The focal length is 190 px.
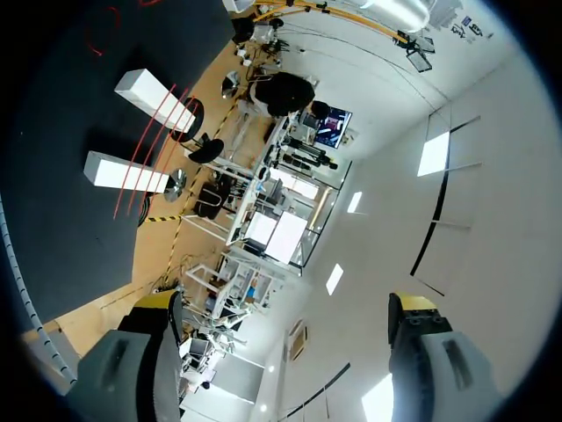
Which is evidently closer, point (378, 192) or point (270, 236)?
point (270, 236)

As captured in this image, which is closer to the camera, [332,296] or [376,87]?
[376,87]

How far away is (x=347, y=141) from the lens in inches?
185.89

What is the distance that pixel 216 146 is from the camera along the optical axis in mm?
1176

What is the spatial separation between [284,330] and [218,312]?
2.672 metres

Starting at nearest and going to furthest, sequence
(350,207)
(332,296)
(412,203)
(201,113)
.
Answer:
1. (201,113)
2. (412,203)
3. (332,296)
4. (350,207)

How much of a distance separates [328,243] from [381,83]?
4.450 m

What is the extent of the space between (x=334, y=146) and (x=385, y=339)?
2.372 metres

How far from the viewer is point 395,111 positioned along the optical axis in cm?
243.4

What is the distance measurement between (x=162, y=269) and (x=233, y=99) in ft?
7.923

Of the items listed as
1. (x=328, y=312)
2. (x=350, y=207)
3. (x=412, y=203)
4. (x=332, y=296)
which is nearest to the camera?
(x=412, y=203)

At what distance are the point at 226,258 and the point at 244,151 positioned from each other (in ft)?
9.177

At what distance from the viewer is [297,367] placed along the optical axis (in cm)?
271.9

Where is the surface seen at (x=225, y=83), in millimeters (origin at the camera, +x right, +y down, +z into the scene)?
(-684, -1486, 1633)

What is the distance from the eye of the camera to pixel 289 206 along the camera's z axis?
3544 mm

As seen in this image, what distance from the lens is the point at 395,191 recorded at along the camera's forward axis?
2671 mm

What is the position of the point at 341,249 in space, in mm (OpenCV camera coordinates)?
(1308, 802, 4177)

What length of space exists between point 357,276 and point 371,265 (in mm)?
364

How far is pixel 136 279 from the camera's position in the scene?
4.911 feet

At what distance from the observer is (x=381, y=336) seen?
1.426 metres

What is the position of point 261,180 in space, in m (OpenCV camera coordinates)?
(-0.270, -0.382, 2.019)

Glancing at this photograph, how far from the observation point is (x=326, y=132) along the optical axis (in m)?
2.313

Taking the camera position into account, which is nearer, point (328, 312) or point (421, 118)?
point (421, 118)
